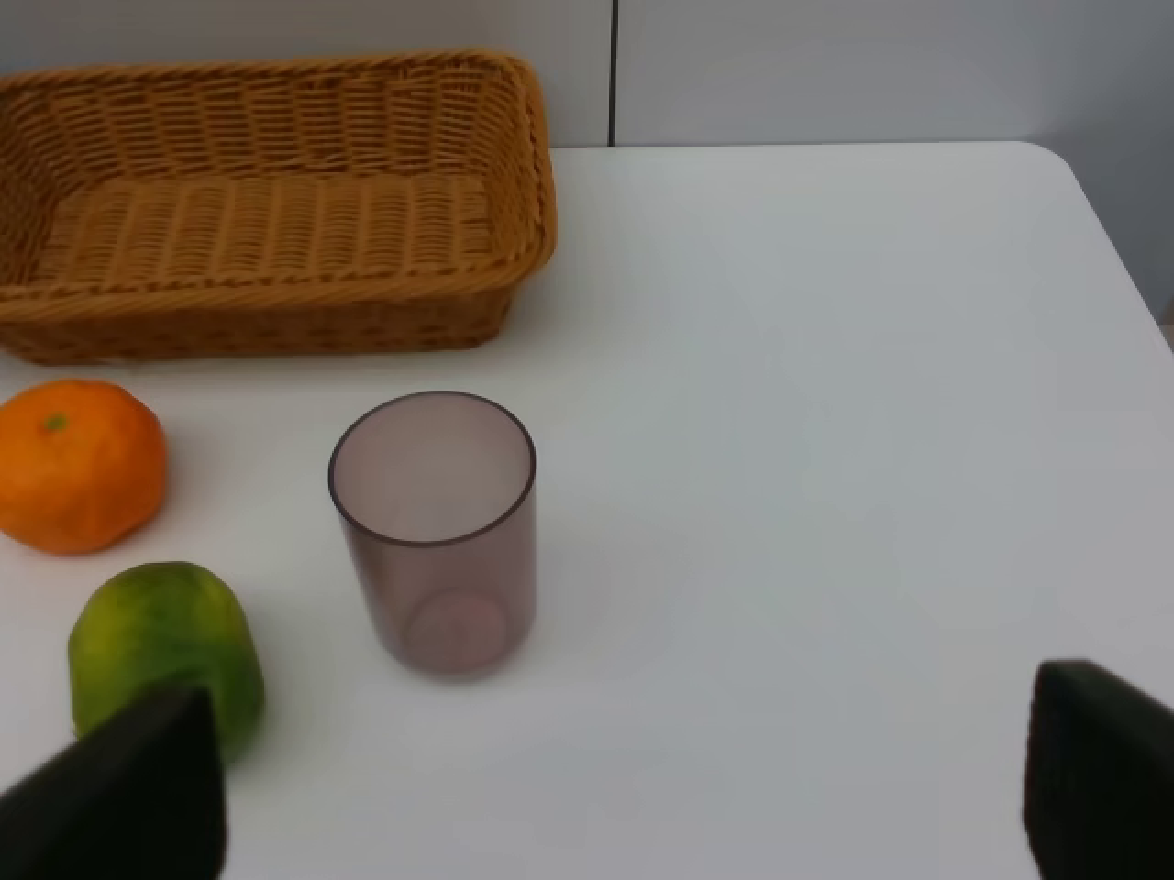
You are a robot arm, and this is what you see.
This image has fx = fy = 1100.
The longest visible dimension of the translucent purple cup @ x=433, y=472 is 10 centimeters.
